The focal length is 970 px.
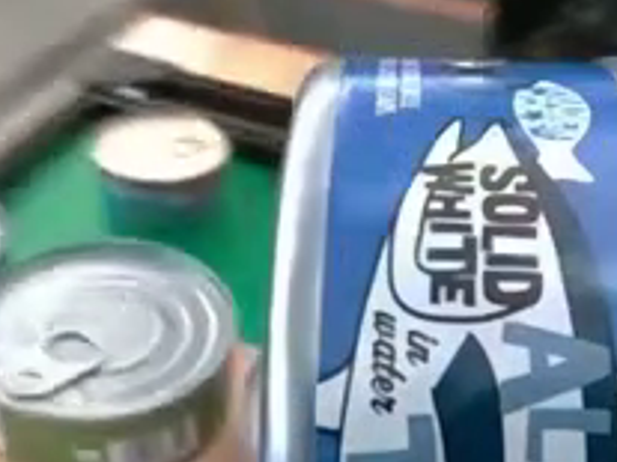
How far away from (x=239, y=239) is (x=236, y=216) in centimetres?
2.7

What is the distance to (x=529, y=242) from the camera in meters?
0.074

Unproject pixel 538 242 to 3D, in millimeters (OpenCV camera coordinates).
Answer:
(18, 1, 74)

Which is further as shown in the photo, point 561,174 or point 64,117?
point 64,117

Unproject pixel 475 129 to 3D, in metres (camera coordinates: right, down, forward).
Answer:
(0.014, -0.008, 0.081)

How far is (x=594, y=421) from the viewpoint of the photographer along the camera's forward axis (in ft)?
0.224

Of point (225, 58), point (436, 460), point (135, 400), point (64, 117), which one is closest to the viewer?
point (436, 460)

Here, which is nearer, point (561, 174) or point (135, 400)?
point (561, 174)

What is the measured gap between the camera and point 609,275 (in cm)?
7.2

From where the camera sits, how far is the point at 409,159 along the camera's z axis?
8.0 cm

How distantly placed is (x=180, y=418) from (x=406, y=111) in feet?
0.709

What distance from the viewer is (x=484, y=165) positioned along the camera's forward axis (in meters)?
0.078

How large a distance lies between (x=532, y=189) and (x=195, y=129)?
1.995 ft

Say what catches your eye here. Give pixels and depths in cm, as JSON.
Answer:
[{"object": "tuna tin", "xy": [475, 415], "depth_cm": 7.0}]

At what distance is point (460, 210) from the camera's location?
0.250 feet

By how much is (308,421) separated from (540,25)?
979mm

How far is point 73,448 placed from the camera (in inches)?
10.92

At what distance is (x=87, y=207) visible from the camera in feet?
2.177
